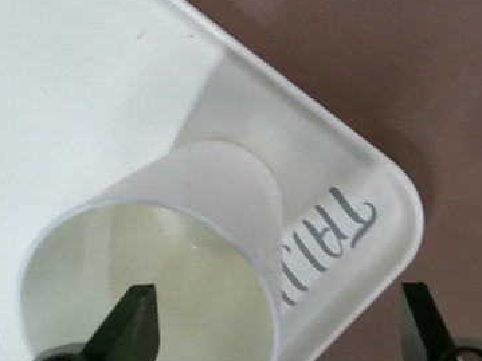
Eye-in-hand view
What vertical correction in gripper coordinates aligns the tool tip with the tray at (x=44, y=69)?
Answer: up by 7.1 cm
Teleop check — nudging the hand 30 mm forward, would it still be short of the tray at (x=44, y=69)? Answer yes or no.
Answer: yes
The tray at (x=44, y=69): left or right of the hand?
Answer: left
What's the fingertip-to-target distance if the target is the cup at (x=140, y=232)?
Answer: roughly 7.3 cm
